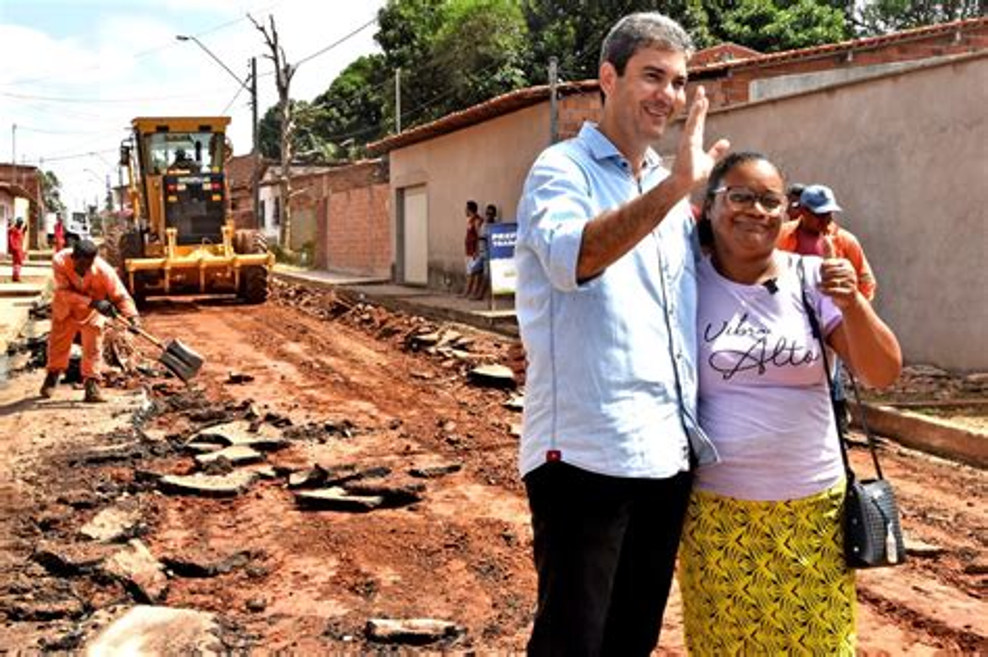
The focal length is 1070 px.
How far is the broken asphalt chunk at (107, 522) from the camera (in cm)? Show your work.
Endpoints: (79, 533), (141, 514)
Actual size ≈ 35.6 cm
Apparent size = √((141 - 79)² + (533 - 514)²) = 65 px
Depth = focal length × actual size / apparent size = 1070 × 35.6 / 65 = 586.0 cm
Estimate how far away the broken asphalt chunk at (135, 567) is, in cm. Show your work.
Endpoints: (109, 555), (163, 596)
Actual size ≈ 32.1 cm
Apparent size = √((163 - 109)² + (596 - 555)²) = 68 px
Depth = focal length × actual size / apparent size = 1070 × 32.1 / 68 = 505.1 cm
